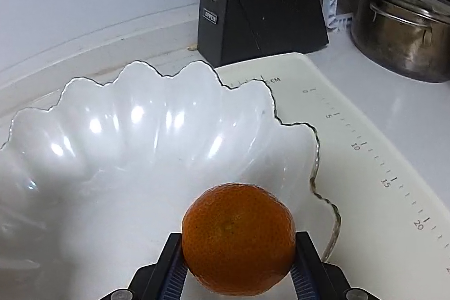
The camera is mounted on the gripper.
- the orange at (237,229) physical width: 42 millimetres
- camera-to-orange at (237,229) distance: 101 millimetres
- nearer item, the white scalloped bowl at (89,183) vs the black knife block at (264,8): the white scalloped bowl
